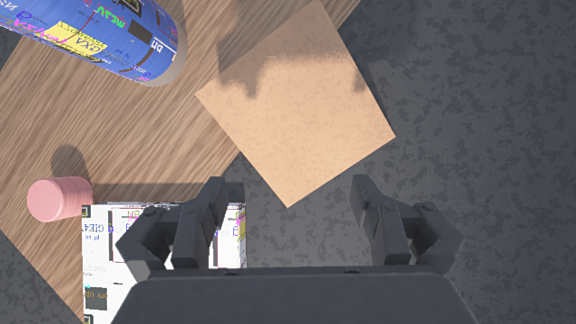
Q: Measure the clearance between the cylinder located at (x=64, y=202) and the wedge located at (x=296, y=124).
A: around 16 cm
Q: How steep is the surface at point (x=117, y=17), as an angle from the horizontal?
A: around 90 degrees
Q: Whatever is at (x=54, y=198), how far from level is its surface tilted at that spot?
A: around 0 degrees
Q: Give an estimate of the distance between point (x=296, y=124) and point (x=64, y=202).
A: around 22 cm
